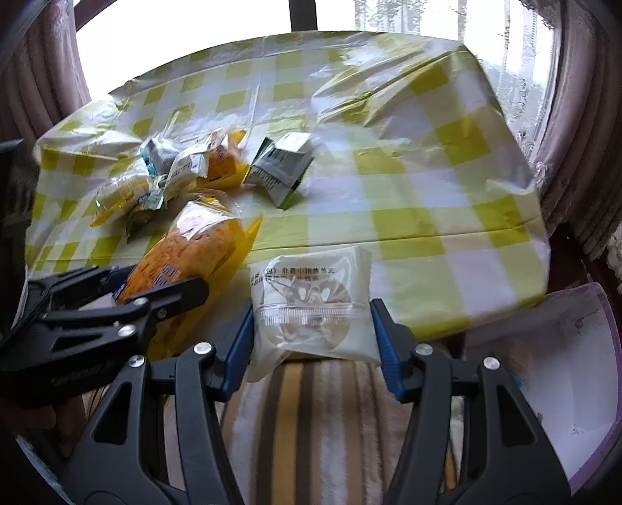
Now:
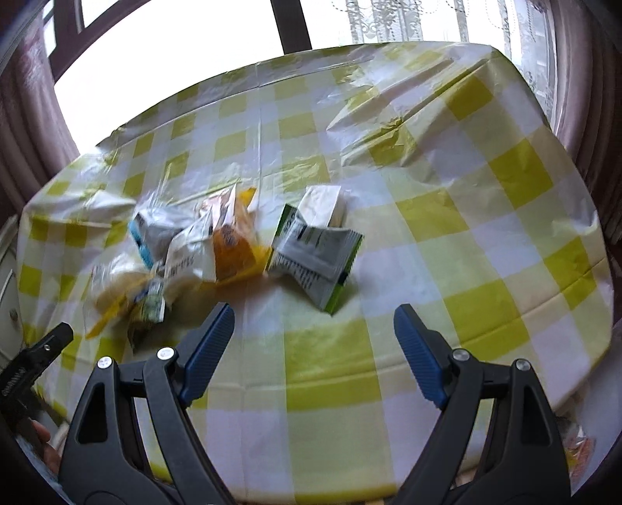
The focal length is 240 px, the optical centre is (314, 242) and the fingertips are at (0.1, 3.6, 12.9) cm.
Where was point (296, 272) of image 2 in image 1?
[263, 177]
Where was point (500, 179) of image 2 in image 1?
[443, 142]
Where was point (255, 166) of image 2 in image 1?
[249, 117]
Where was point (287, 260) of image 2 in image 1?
[259, 169]
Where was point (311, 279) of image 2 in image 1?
[273, 183]
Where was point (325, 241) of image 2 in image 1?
[287, 159]
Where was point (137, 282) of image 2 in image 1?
[143, 184]
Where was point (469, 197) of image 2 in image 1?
[413, 152]
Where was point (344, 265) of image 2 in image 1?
[298, 176]
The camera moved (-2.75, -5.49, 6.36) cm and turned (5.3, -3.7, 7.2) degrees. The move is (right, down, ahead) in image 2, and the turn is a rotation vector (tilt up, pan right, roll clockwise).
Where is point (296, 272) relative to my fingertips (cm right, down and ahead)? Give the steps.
Match in image 1: (263, 177)
Lens distortion: small
Without the rotation = (263, 177) rotated by (-5.3, 3.7, -7.2) degrees = (274, 207)
Shift in y = 207 - 272 = -65 px
Pixels from centre = 207 - 242 = -35 px
Depth = (focal length · move down - pixels from centre · move ahead) / shift = (240 · (-5.49) - (-35) · 6.36) / (-65) = (-1317.6 - (-222.6)) / (-65) = -1095 / (-65) = 16.8 cm
Right of the camera = (x - centre x) · depth / focal length = (296 - 314) · 16.8 / 240 = -1.3 cm
Down from the camera = (y - centre y) · depth / focal length = (272 - 242) · 16.8 / 240 = 2.1 cm
Offset = (right, down, depth) - fingertips = (-1.3, 2.1, 16.8) - (0.1, 3.6, 12.9) = (-1.4, -1.5, 3.9) cm
Between the fingers? no
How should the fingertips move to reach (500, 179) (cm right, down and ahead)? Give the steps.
Match in image 1: (443, 142)
Lens distortion: too large to triangulate
Estimated depth ≈ 17.6 cm
Right of the camera ≈ 18.1 cm
Down from the camera ≈ -6.1 cm
Offset = (right, down, depth) - fingertips = (18.1, -6.1, 17.6) - (0.1, 3.6, 12.9) = (18.0, -9.7, 4.7) cm
Between the fingers? no
